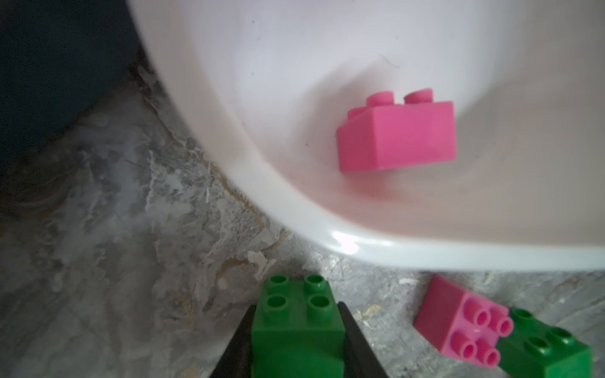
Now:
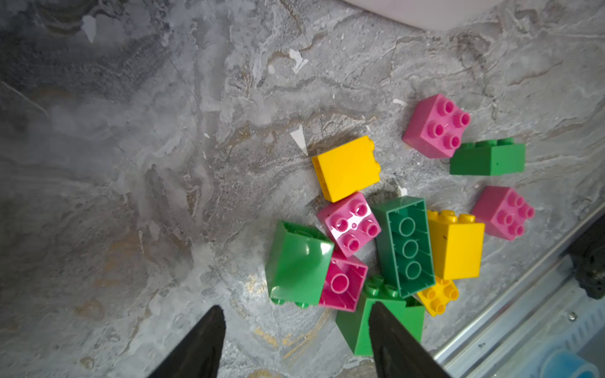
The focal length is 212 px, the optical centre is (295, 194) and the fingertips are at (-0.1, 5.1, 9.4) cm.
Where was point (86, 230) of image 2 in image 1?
out of view
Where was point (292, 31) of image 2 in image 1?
[250, 227]
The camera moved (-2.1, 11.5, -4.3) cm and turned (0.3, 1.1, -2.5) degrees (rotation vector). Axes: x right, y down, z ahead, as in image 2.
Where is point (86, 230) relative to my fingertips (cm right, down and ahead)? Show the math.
Match in image 1: out of view, so can't triangulate
Estimated depth ≈ 12.8 cm
Right of the camera ≈ -12.7 cm
Down from the camera ≈ 2.0 cm
Offset = (right, down, depth) − fingertips = (-12.7, 2.0, 12.8) − (-0.1, 5.1, 9.4) = (-12.6, -3.1, 3.4) cm
Between the fingers? no
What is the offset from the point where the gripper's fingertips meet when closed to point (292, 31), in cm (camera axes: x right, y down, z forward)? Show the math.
Match in image 1: (250, 227)
Lens distortion: small
Without the rotation = (250, 227) rotated by (-0.3, -1.1, 2.5) degrees = (244, 226)
Shift in y = 226 − 31 = 195 px
Pixels from centre = 226 − 194 = 32 px
Depth = (focal length × move down − pixels from centre × move ahead) ÷ shift = (212 × 11.5 − 32 × (-4.3)) ÷ 195 = (2438 − (-137.6)) ÷ 195 = 2575.6 ÷ 195 = 13.2 cm
Right of the camera ≈ -0.2 cm
Down from the camera ≈ -9.6 cm
Offset = (right, down, depth) − fingertips = (-0.2, -9.6, 13.2) − (-0.1, 5.1, 9.4) = (-0.1, -14.7, 3.8) cm
Between the fingers? no
